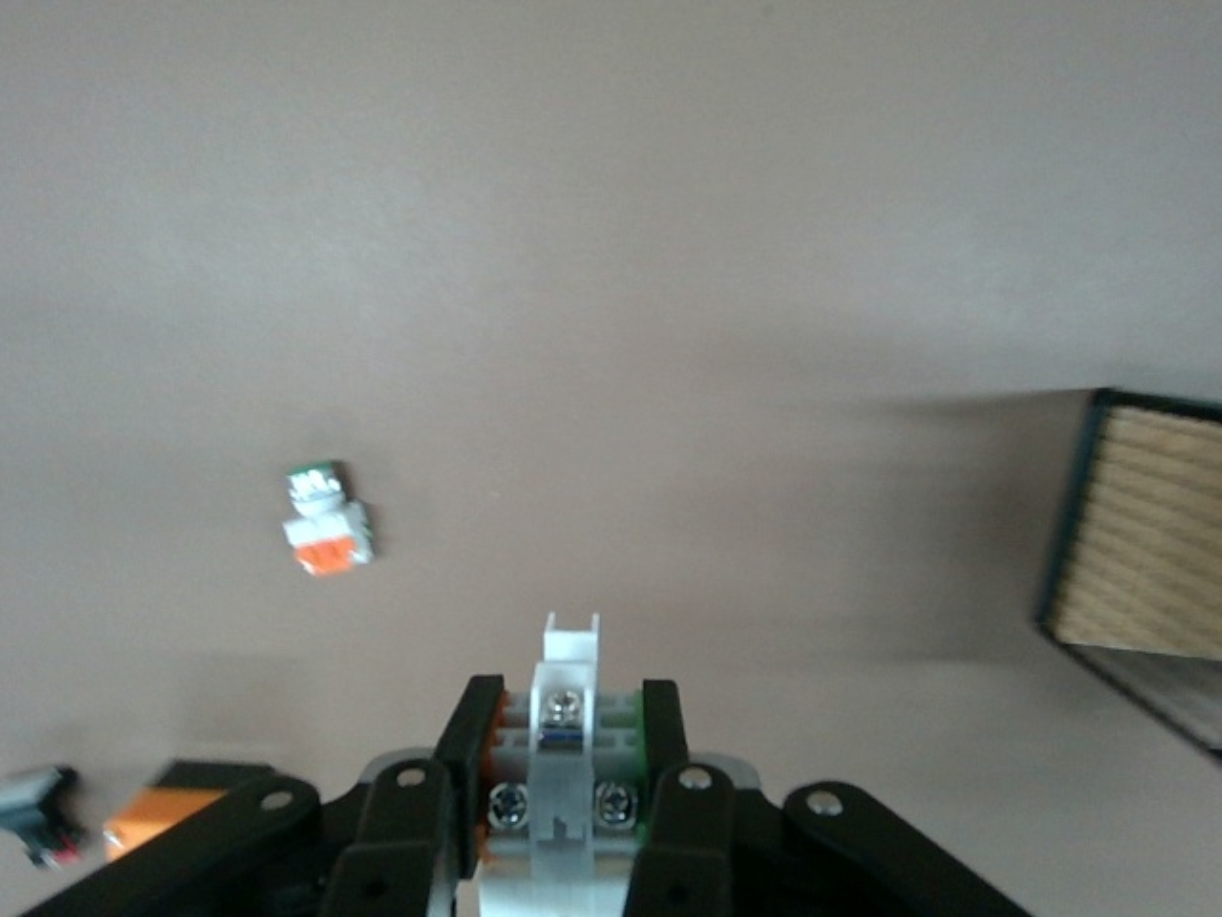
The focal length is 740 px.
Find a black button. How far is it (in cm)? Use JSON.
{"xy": [39, 805], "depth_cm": 47.2}
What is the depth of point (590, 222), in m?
0.42
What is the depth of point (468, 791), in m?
0.13
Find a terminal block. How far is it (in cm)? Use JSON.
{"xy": [568, 734], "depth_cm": 12.6}
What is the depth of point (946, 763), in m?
0.50
